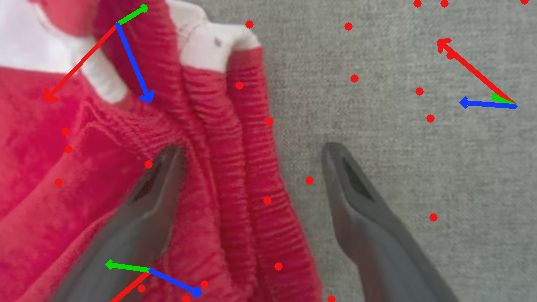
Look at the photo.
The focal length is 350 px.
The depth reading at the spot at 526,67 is 9.4 centimeters.
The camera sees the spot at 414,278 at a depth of 6.5 centimeters.
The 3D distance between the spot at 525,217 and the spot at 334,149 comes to 5.8 centimeters.
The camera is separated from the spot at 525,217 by 9.8 centimeters.
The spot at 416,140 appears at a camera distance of 10.0 centimeters.
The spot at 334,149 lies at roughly 9.8 centimeters from the camera.
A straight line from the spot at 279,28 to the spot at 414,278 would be 7.4 centimeters long.
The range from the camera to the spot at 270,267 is 10.7 centimeters.
